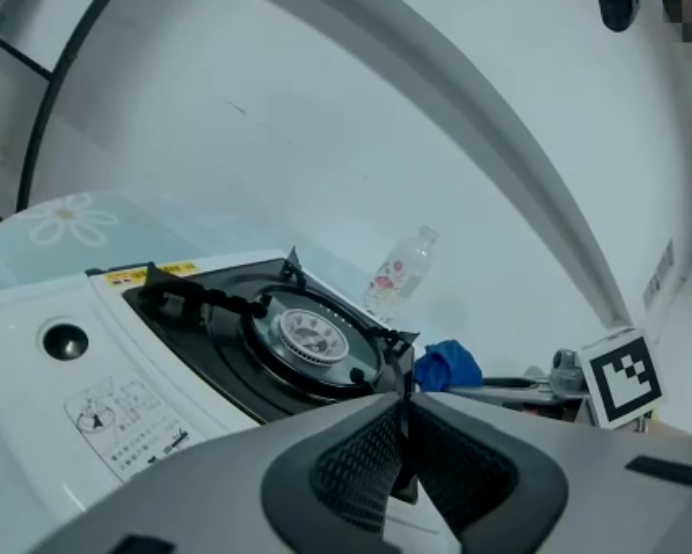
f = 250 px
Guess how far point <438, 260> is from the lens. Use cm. It's roughly 89.2 cm from the lens.
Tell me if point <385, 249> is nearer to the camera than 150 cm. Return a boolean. True
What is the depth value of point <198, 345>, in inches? Maybe 5.5 in.
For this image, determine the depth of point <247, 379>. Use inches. Estimated at 5.5 in.
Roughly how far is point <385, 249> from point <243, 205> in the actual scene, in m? Best guess: 0.495 m.
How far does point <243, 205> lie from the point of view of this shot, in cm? Approximately 77.0 cm.
